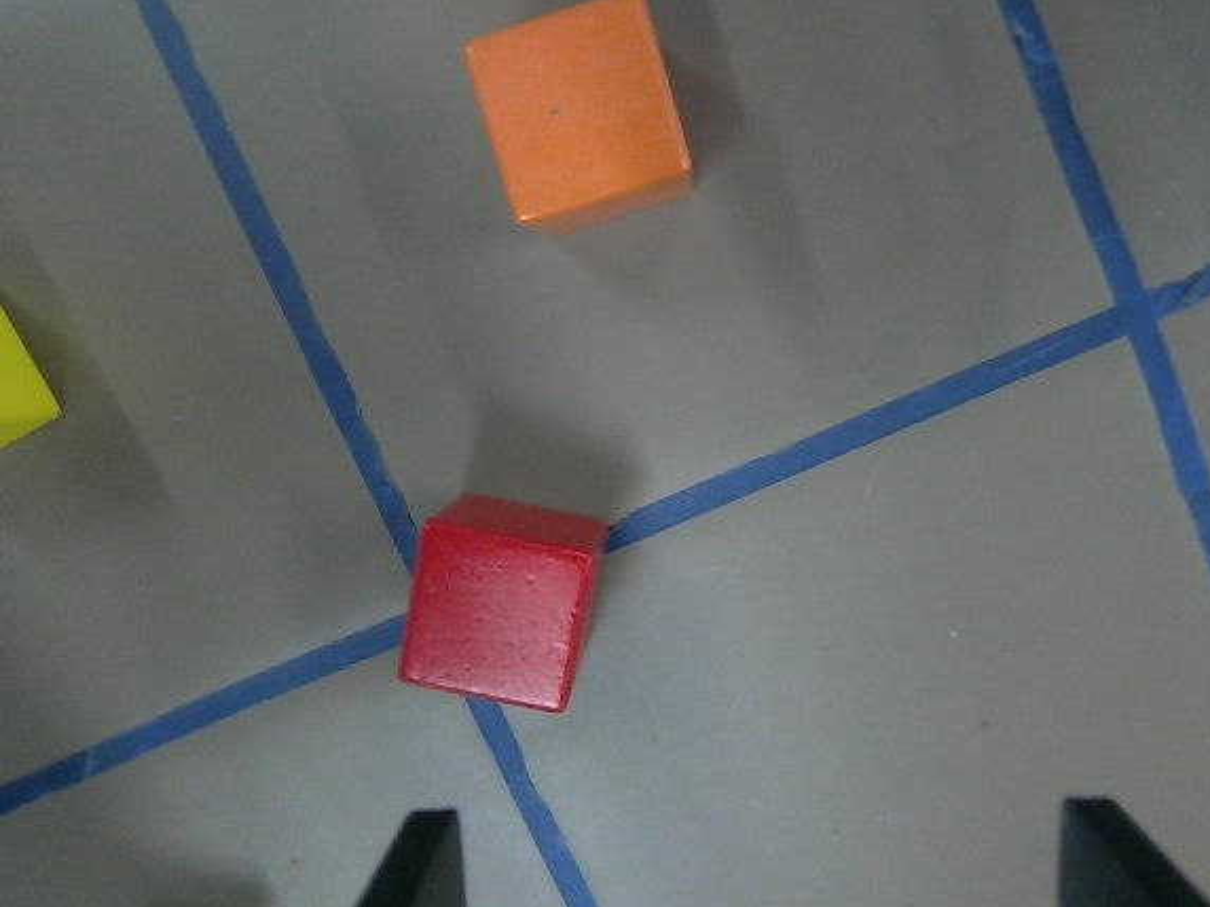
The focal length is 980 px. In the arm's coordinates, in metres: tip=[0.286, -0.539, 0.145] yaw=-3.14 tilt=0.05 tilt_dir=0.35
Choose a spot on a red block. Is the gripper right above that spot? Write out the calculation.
Red block: pixel (504, 571)
Where the gripper would land: (741, 592)
Offset right in the picture: about -0.067 m
Offset up in the picture: about 0.019 m
Picture right, in the arm's axes = (cos(yaw), sin(yaw)) = (cos(-3.14), sin(-3.14)) = (-1.000, -0.002)
Picture up, in the arm's axes = (-sin(yaw), cos(yaw)) = (0.002, -1.000)
Move = offset right * picture right + offset up * picture up = -0.067 * (-1.000, -0.002) + 0.019 * (0.002, -1.000) = (0.067, -0.019) m
New position = tip + move = (0.286, -0.539) + (0.067, -0.019) = (0.353, -0.558) m
Distance to move = sqrt(0.067^2 + (-0.019)^2) = 0.070 m
Lined up (within 0.02 m)? 0.070 >= 0.02, so no
